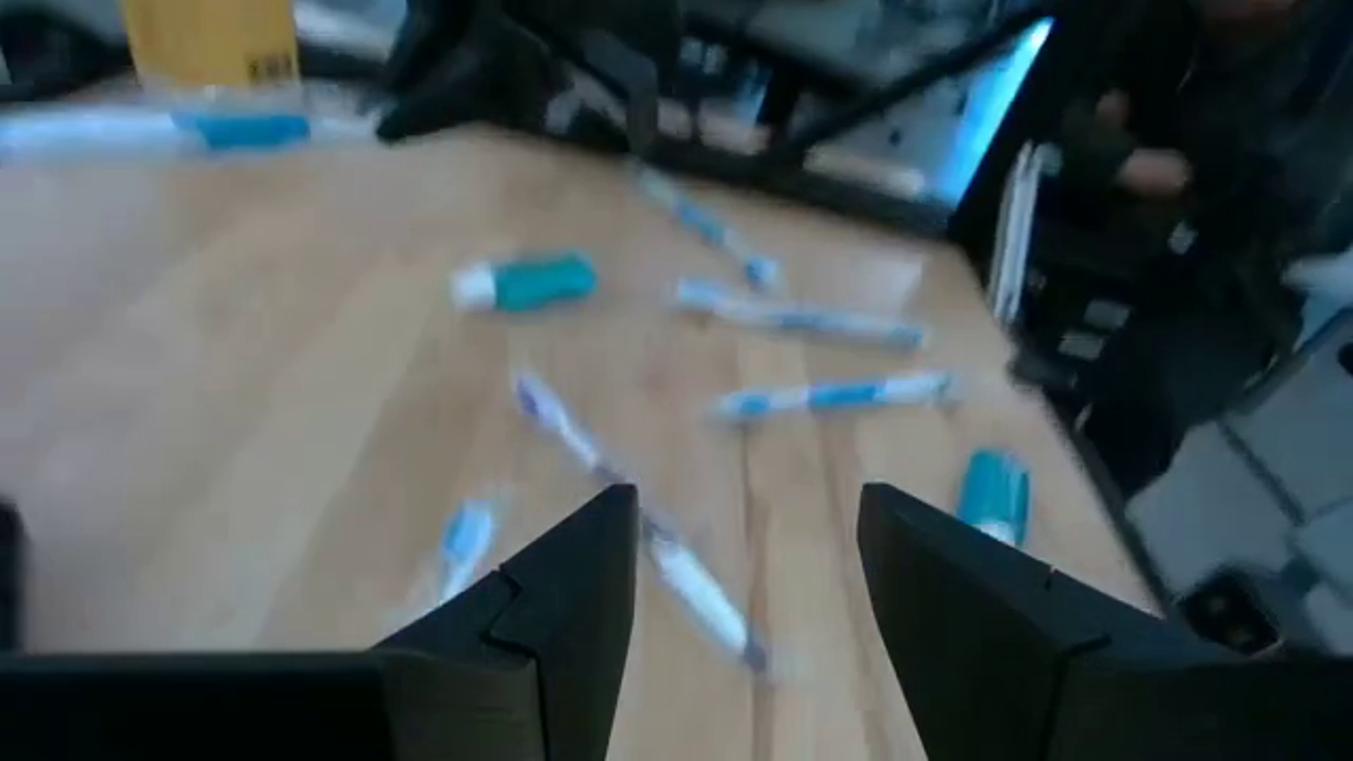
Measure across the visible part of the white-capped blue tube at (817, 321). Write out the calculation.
Actual size ≈ 19.0 cm
Edge pixels: (676, 293), (925, 343)
Size in the image = √((925 − 676)² + (343 − 293)²) = 254 px
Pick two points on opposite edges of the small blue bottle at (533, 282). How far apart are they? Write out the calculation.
Actual size ≈ 9.1 cm
Edge pixels: (451, 295), (595, 273)
Size in the image = √((595 − 451)² + (295 − 273)²) = 146 px
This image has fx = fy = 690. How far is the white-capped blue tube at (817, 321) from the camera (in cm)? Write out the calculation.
Distance = focal length × actual size ÷ size in the image = 690 × 19.0 ÷ 254 = 51.6 cm
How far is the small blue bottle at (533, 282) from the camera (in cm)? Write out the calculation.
Distance = focal length × actual size ÷ size in the image = 690 × 9.1 ÷ 146 = 43.0 cm
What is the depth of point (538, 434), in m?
0.35
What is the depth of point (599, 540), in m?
0.08
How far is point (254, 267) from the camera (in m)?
0.39
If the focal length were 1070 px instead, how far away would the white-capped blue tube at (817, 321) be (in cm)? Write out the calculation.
Distance = focal length × actual size ÷ size in the image = 1070 × 19.0 ÷ 254 = 80.0 cm
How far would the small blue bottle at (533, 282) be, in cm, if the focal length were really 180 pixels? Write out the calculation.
Distance = focal length × actual size ÷ size in the image = 180 × 9.1 ÷ 146 = 11.2 cm
